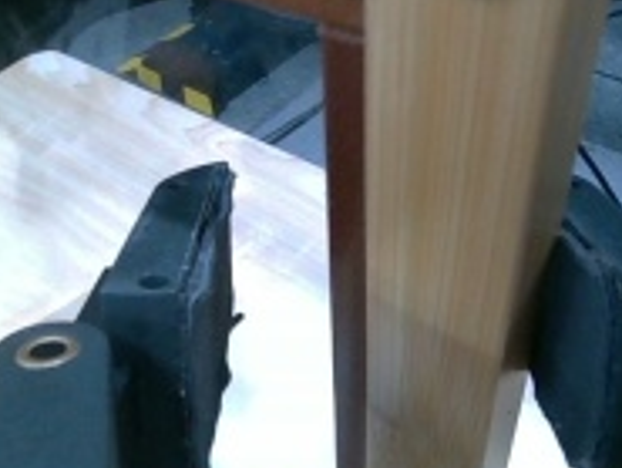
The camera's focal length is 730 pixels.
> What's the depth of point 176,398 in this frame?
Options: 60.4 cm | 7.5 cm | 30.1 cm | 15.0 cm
7.5 cm
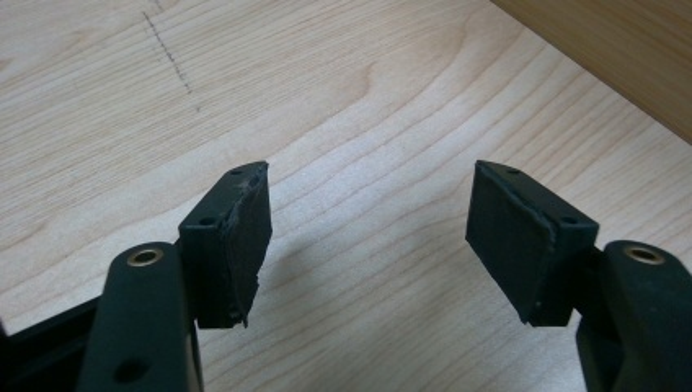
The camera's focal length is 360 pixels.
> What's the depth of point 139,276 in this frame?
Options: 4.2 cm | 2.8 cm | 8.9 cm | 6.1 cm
6.1 cm
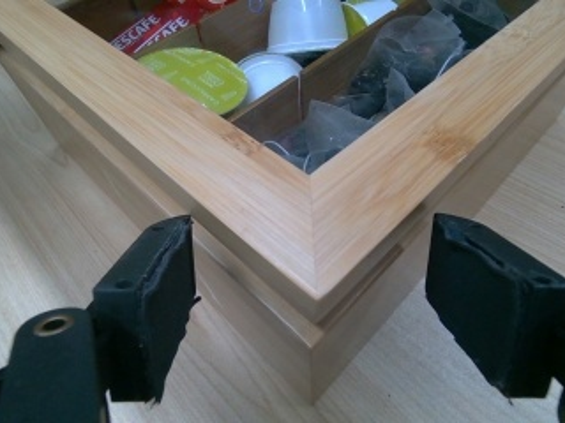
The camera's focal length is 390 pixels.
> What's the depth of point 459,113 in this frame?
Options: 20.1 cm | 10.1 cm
10.1 cm
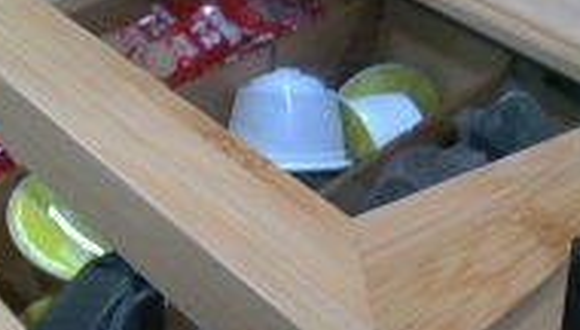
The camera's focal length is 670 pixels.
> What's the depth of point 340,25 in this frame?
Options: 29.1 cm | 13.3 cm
29.1 cm
